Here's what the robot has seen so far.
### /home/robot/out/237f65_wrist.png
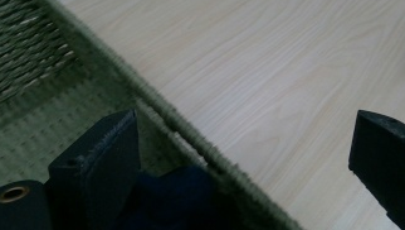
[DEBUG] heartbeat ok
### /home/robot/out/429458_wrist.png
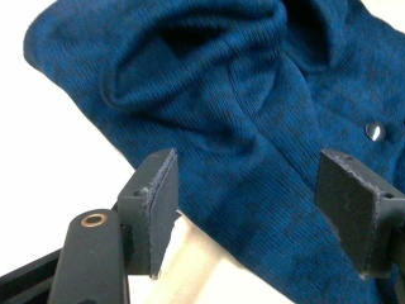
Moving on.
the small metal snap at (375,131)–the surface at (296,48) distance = 7.0 cm
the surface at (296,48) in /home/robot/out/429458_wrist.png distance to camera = 17.0 cm
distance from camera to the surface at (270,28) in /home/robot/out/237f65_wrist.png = 35.8 cm
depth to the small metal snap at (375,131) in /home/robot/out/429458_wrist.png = 15.2 cm
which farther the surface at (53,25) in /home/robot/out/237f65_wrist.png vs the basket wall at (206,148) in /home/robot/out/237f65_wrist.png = the surface at (53,25) in /home/robot/out/237f65_wrist.png
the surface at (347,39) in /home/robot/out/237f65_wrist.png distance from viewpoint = 34.3 cm
